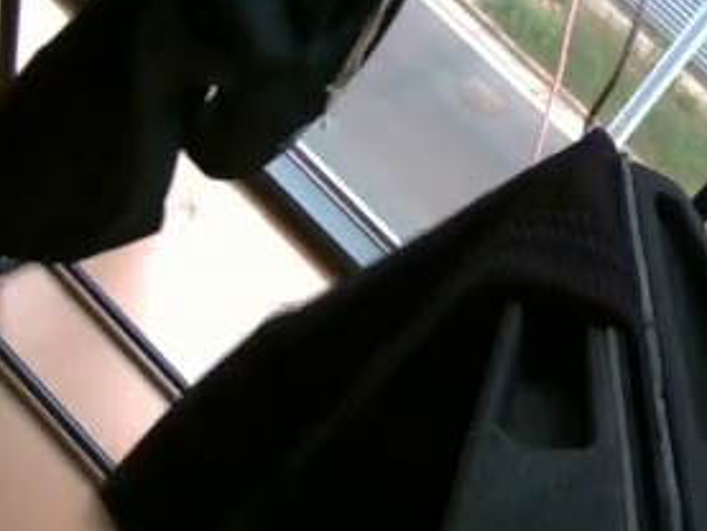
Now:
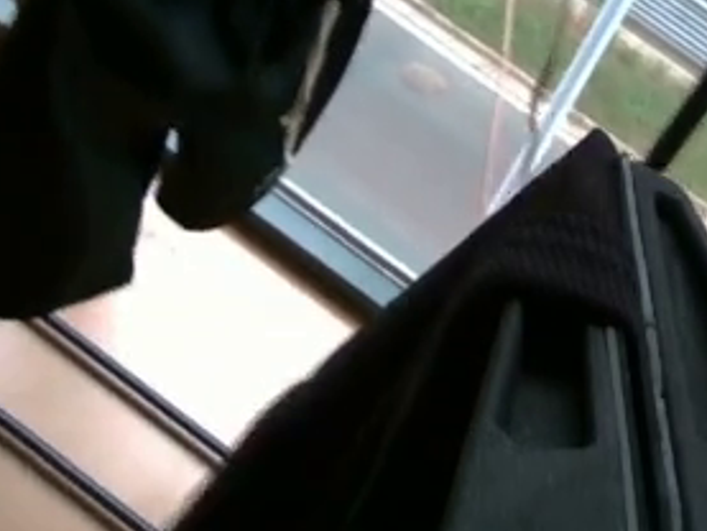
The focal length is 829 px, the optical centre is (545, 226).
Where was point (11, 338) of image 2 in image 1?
[41, 291]
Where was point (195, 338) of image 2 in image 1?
[216, 318]
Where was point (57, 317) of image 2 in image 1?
[86, 277]
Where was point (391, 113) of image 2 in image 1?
[443, 124]
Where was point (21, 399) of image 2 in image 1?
[39, 352]
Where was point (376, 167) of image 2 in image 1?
[420, 175]
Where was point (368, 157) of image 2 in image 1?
[414, 164]
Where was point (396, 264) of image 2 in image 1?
hidden
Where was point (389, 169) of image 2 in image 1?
[432, 179]
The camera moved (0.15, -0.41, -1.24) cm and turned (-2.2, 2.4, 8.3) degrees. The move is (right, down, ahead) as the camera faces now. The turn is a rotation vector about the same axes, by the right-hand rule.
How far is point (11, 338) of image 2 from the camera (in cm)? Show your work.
Same point in image 1: (41, 291)
Lens distortion: too large to triangulate
Depth by eye ≈ 124.9 cm
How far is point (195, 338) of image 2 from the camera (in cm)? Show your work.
Same point in image 1: (216, 318)
Lens distortion: small
Without the rotation = (216, 318) rotated by (2.2, -2.4, -8.3) degrees = (192, 337)
Parallax in x = 192 - 195 = -3 px, too small to triangulate
Depth by eye ≈ 136.5 cm
